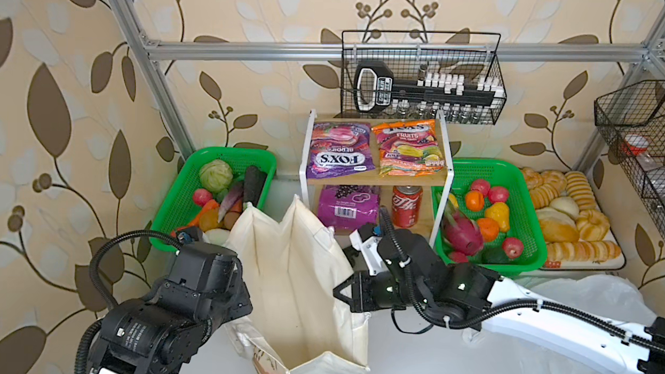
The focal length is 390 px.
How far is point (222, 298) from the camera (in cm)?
52.8
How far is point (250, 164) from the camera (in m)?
1.136
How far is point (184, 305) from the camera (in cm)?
44.0
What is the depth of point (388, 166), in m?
0.751
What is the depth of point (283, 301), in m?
0.901
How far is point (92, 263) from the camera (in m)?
0.510
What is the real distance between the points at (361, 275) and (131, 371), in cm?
33.0
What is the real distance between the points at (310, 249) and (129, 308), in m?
0.368
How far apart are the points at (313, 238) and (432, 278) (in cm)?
26.2
